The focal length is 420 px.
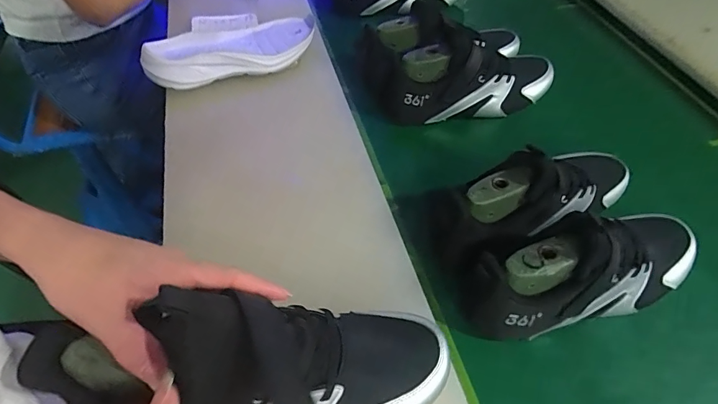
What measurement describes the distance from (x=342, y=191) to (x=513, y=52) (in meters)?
0.387

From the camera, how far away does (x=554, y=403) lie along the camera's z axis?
0.380 meters

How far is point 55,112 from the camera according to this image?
35.72 inches

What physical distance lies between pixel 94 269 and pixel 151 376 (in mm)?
73

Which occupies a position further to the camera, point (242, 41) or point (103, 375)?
point (242, 41)

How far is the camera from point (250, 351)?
0.233m

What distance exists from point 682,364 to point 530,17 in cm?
70.4

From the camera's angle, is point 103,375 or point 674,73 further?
point 674,73

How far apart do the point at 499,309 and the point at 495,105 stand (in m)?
0.340

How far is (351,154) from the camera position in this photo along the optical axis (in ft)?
1.646

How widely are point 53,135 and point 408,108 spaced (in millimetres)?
792

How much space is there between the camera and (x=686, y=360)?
16.06 inches

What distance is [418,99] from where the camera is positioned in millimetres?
577

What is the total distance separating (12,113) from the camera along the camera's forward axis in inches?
61.86

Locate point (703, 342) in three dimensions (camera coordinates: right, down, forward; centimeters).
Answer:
(34.6, 14.1, 42.0)

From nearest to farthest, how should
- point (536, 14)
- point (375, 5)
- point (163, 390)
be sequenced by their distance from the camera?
1. point (163, 390)
2. point (375, 5)
3. point (536, 14)

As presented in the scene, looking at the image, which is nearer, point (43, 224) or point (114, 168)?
point (43, 224)

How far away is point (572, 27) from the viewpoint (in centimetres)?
79.7

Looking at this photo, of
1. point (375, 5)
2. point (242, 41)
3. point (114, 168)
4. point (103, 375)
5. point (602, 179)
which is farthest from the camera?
point (114, 168)

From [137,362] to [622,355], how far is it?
42.3 centimetres

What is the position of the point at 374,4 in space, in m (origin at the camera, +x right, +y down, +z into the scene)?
(0.028, -0.355, 0.751)

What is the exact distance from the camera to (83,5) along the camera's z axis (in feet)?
2.157

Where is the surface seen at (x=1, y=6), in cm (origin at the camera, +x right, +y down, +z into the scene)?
(-61.2, -33.5, 71.6)
